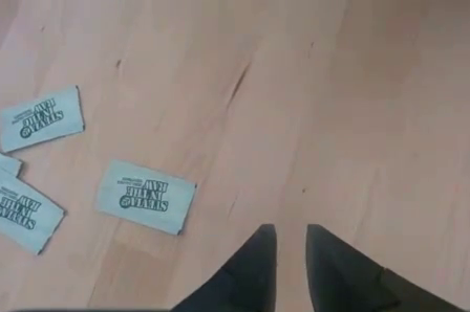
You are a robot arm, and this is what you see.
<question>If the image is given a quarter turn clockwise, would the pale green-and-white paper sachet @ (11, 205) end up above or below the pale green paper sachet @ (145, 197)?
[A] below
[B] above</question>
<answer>B</answer>
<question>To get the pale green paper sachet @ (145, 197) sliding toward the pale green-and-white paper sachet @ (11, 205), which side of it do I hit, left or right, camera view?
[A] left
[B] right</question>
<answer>B</answer>
